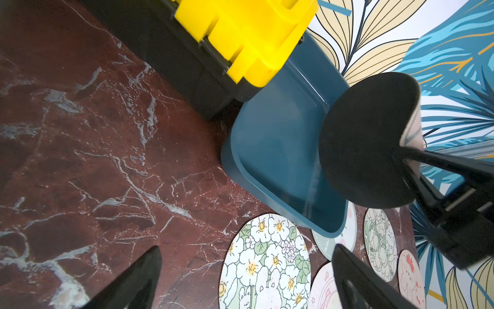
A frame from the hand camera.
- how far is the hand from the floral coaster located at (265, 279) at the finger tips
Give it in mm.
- about 218 mm
